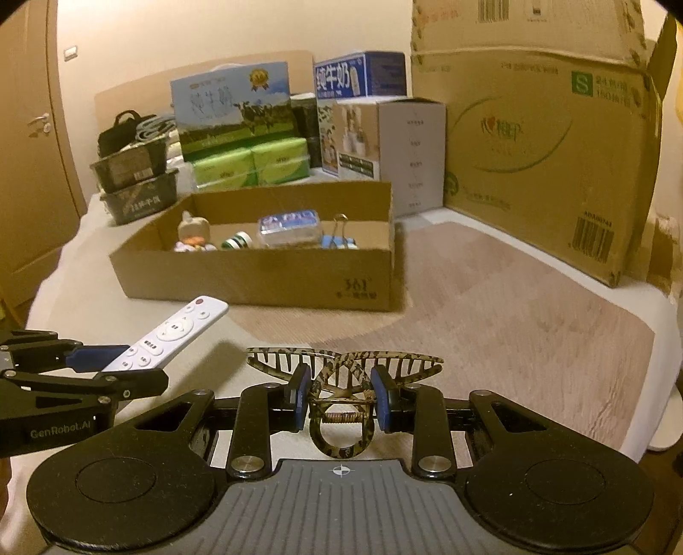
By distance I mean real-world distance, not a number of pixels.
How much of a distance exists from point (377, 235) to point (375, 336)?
7.52 inches

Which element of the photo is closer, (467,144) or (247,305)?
(247,305)

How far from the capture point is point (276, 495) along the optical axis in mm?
49

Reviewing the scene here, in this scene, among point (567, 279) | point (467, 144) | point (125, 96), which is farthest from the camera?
point (125, 96)

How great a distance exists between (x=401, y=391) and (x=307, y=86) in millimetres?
2055

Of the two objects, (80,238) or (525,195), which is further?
(80,238)

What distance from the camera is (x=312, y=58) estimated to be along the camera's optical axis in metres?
1.575

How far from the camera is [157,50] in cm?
111.4

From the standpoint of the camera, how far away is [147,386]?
0.155 m

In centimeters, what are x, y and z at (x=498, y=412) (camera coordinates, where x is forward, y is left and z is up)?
(7.9, -4.5, -3.3)

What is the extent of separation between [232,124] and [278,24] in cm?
145.0

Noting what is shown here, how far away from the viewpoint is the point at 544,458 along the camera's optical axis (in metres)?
0.051

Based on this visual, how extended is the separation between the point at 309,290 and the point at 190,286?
0.433 feet

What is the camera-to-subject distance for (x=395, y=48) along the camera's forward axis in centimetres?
110.0

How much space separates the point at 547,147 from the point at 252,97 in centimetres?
59.2

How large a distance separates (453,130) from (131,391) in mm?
506

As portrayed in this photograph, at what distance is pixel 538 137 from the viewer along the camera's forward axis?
1.007ft

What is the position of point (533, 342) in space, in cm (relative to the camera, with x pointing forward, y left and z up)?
(24.2, -16.9, -4.1)

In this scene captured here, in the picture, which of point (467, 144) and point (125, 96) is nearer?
point (467, 144)

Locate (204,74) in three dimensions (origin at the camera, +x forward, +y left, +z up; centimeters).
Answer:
(51.1, 28.9, 46.9)

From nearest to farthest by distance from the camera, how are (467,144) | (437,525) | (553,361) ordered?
1. (437,525)
2. (553,361)
3. (467,144)

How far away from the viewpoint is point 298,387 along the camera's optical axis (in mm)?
103

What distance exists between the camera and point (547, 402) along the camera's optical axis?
19.0 centimetres
